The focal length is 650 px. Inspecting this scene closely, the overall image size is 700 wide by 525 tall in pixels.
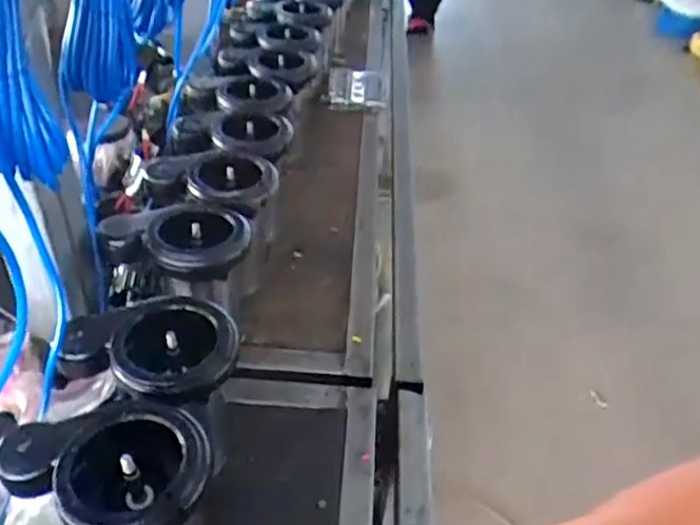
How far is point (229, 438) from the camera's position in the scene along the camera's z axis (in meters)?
0.736

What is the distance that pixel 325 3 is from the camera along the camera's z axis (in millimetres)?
1231

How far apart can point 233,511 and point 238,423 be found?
4.25 inches

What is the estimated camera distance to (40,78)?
0.647 metres

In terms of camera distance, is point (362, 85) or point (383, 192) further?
point (383, 192)

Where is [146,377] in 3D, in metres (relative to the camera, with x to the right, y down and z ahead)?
(-0.182, 0.103, 0.582)

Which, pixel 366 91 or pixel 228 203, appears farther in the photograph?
pixel 366 91

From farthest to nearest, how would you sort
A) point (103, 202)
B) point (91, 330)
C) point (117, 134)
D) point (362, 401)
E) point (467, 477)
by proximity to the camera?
point (467, 477) > point (117, 134) > point (103, 202) > point (362, 401) > point (91, 330)

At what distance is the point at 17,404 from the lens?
26.34 inches

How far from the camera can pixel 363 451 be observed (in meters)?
0.733

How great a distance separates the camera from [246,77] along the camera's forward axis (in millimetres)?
1109

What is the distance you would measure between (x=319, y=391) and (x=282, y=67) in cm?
57.0

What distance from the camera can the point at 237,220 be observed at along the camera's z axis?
2.413 feet

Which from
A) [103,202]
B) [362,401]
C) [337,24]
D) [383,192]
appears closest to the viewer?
[362,401]

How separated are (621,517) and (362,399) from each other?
42.5 cm

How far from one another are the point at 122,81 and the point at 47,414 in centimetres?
34.1

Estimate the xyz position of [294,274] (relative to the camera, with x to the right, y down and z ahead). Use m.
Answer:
(-0.086, 0.019, 1.012)

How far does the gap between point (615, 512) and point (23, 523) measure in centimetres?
50.6

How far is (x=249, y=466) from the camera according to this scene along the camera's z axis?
2.348ft

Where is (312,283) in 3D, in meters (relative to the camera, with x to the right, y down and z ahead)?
(-0.059, 0.032, 1.030)

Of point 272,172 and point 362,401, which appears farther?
point 272,172

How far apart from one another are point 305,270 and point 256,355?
8.34 inches

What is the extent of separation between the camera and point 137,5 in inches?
30.45
